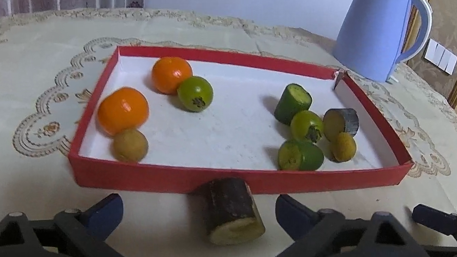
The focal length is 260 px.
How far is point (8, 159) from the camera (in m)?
0.174
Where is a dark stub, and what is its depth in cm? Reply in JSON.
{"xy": [230, 214], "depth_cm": 14.1}
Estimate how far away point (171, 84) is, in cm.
25.8
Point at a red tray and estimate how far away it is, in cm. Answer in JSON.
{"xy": [161, 179], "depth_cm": 16.4}
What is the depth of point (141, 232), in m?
0.153
